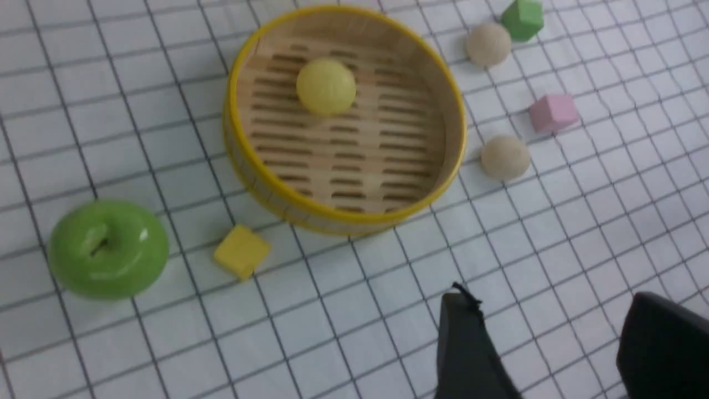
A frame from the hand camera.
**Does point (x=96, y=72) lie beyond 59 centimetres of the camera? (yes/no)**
No

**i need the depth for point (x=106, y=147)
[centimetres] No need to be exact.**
45 centimetres

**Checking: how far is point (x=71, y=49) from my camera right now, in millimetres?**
463 millimetres

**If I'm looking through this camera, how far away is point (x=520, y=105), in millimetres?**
627 millimetres

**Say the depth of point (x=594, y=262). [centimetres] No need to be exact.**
59 centimetres

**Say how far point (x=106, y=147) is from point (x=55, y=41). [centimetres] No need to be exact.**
11 centimetres

